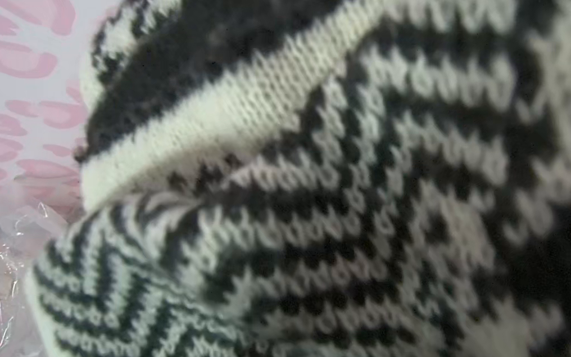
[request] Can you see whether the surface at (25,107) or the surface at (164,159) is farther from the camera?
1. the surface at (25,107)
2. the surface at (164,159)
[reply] 1
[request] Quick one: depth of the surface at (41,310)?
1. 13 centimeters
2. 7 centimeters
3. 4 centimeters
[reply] 1
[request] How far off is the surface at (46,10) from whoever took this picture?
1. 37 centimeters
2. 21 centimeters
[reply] 1
